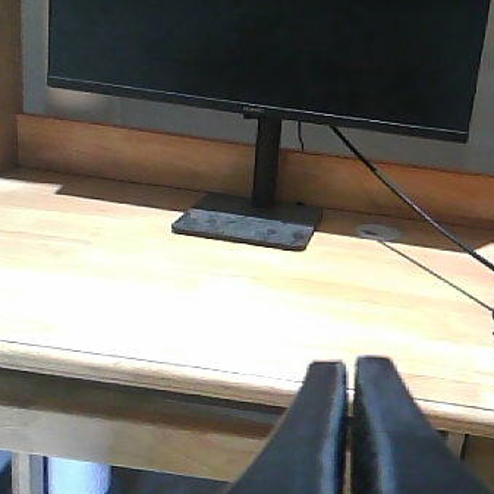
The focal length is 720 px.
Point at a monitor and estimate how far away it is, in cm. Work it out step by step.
Position in the image: (270, 5)
Endpoints: (49, 76), (477, 76)
Apparent size = 477 - 49 = 428 px
Actual size ≈ 54.0 cm
Distance from the camera = focal length * actual size / apparent size = 720 * 54.0 / 428 = 90.8 cm
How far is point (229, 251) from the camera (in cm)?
88.0
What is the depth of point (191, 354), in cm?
63.4
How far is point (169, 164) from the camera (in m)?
1.095
